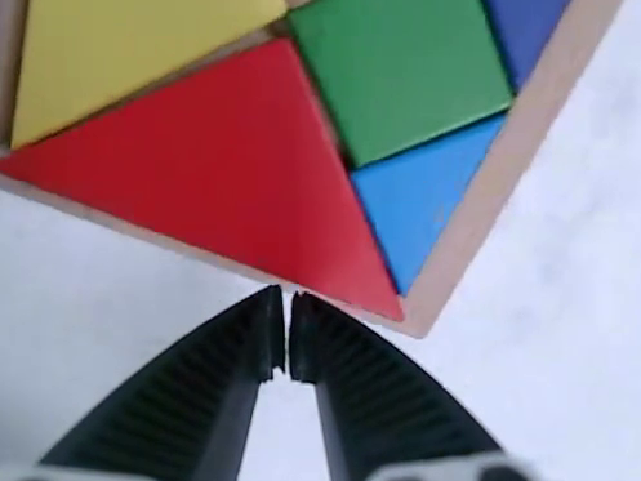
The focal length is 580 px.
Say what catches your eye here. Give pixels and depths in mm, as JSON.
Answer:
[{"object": "yellow triangle", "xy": [130, 16], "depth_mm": 117}]

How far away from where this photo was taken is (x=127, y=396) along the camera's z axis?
95 mm

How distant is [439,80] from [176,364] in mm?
76

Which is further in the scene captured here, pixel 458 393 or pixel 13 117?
pixel 458 393

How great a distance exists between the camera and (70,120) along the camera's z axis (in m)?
0.127

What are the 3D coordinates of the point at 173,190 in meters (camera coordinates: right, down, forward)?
(-0.034, -0.012, 0.133)

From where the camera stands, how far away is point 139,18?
117 millimetres

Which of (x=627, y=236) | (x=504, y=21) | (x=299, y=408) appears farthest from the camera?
(x=299, y=408)

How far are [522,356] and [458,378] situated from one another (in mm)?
18

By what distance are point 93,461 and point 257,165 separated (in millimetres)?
70

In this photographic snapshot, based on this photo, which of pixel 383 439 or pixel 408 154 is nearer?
pixel 383 439

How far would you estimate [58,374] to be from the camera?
166mm

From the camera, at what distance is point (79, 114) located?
0.126 meters

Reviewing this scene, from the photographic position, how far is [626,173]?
0.134 metres

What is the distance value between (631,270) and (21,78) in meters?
0.149

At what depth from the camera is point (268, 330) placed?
121 mm

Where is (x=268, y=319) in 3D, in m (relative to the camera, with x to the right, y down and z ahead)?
(-0.011, 0.016, 0.121)

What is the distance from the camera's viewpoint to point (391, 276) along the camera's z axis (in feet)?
0.463
